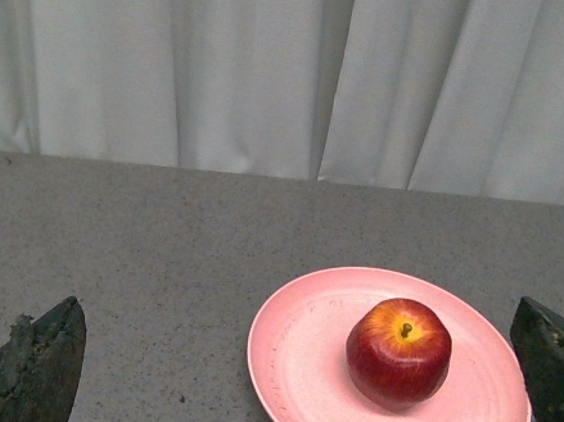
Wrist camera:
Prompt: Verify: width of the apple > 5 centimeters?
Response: yes

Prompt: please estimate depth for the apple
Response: 38 centimeters

